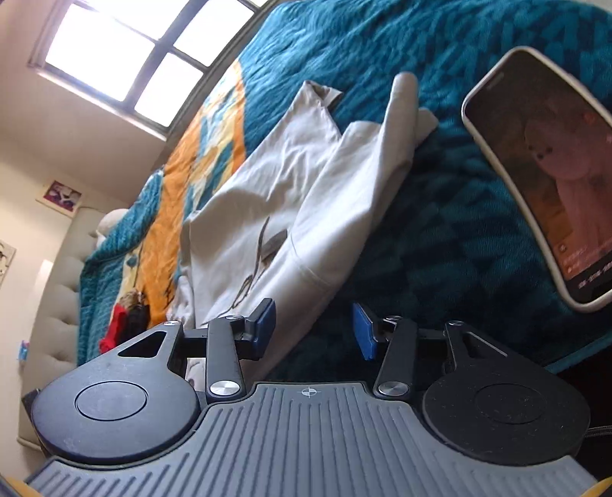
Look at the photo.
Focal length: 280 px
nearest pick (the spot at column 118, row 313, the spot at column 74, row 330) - the spot at column 118, row 313
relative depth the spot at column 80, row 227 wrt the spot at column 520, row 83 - 151.5 cm
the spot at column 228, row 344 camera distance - 7.7 cm
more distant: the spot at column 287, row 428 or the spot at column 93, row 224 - the spot at column 93, row 224
